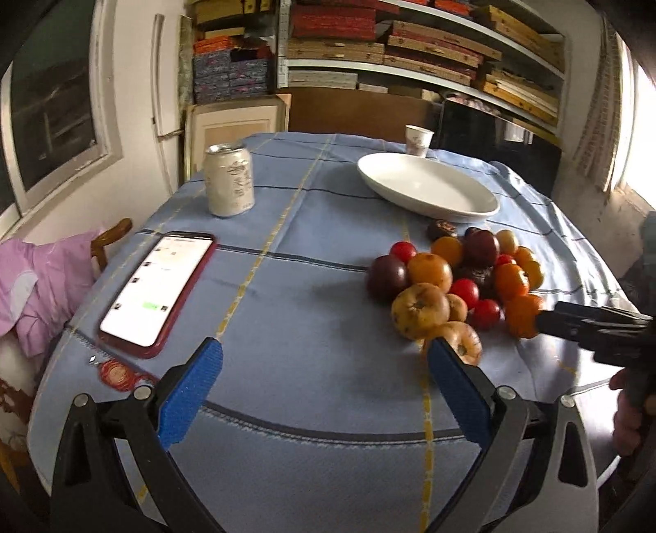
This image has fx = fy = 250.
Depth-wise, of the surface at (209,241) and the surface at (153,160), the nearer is the surface at (209,241).
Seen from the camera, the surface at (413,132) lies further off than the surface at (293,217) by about 8.7in.
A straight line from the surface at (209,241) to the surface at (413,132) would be 21.6in long.
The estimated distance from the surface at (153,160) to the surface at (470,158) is 60.6in.
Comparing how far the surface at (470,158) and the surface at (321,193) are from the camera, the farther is the surface at (470,158).
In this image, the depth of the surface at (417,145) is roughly 21.9in.
